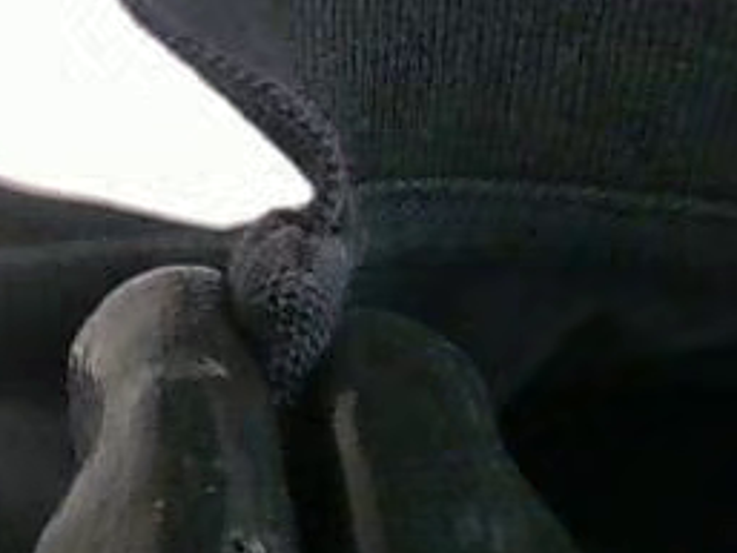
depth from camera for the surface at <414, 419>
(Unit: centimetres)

Estimated at 6.9cm.

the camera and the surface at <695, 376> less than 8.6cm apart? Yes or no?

no

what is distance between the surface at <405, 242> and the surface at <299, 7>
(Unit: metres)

Around 0.021m, point to point.

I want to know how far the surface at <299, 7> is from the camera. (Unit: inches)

Somewhere near 3.5in.

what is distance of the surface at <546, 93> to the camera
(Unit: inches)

I'd estimate 3.6in.

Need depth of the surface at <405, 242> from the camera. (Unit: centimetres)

Roughly 9.5cm from the viewpoint.

